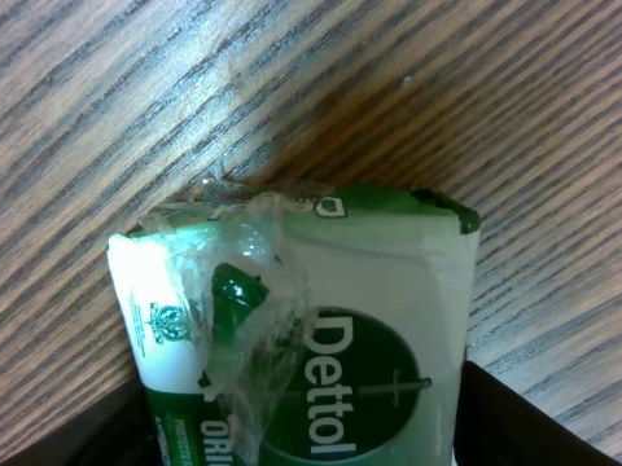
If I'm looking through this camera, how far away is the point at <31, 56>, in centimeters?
Approximately 7.4 cm
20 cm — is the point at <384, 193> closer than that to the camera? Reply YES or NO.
YES
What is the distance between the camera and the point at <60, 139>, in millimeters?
Approximately 79 mm
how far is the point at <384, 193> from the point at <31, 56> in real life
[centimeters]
Approximately 6.8 cm
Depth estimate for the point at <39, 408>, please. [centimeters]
Approximately 9.8 cm
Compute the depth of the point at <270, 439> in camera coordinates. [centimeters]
Approximately 6.9 cm
